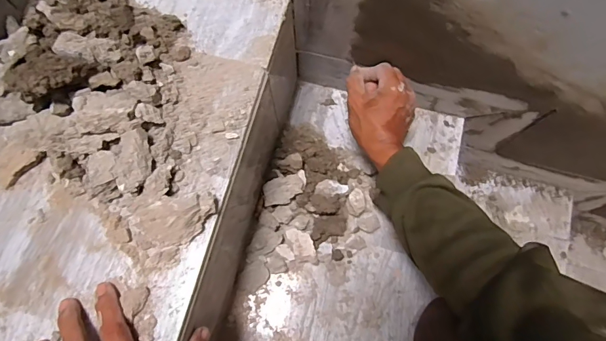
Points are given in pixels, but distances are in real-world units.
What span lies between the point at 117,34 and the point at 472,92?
17.06 inches

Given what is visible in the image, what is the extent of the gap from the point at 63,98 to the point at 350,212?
14.33 inches

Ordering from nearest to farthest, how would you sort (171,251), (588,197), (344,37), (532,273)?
(532,273) < (171,251) < (344,37) < (588,197)

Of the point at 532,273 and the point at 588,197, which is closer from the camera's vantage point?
the point at 532,273

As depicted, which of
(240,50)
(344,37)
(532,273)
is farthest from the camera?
(344,37)

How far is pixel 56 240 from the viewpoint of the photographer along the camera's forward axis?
384 millimetres

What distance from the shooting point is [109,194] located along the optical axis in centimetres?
38.4

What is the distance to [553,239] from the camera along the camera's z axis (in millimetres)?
740

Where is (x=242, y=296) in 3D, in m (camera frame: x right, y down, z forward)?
(-0.079, 0.164, 0.545)

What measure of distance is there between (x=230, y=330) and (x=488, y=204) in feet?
1.664

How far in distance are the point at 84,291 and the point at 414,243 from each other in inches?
12.56

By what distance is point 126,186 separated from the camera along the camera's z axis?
0.370m

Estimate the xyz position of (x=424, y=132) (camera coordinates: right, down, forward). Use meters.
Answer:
(0.176, -0.055, 0.606)

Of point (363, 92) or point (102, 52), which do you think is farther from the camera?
point (363, 92)

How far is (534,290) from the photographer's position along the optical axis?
13.03 inches

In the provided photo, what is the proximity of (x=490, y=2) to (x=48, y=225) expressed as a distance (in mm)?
466

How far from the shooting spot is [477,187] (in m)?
0.770

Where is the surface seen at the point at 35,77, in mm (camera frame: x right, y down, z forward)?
(-241, -84, 376)

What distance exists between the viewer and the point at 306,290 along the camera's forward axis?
54.6 cm

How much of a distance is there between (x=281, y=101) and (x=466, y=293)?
37.6 cm

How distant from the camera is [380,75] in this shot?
0.507 metres

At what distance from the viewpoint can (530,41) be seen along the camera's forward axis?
1.403 feet
